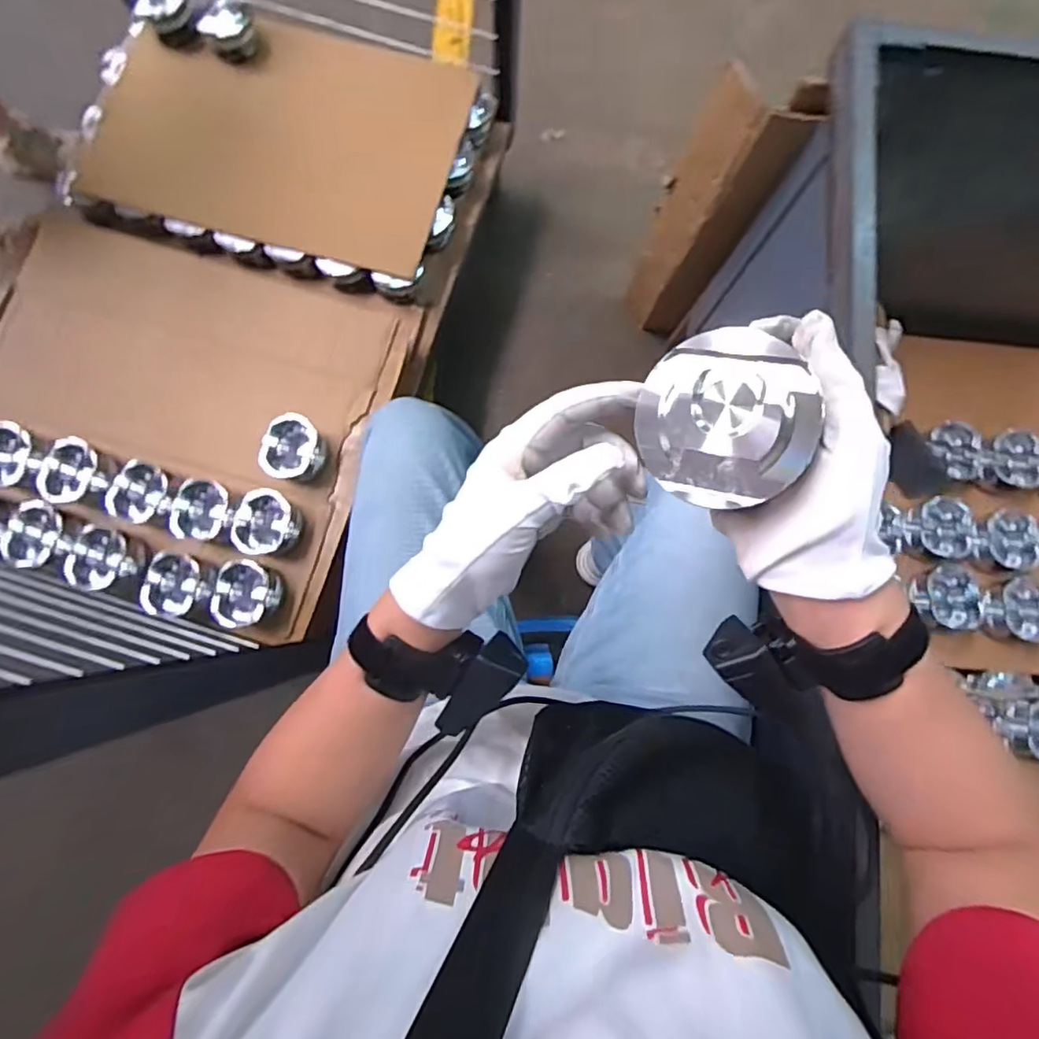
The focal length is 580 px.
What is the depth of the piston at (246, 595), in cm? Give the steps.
Edge pixels: (210, 595), (285, 595)
True span: about 10.1 cm
Span in pixels = 285 - 210 = 75 px
Depth = focal length * true span / span in pixels = 580 * 10.1 / 75 = 78.1 cm
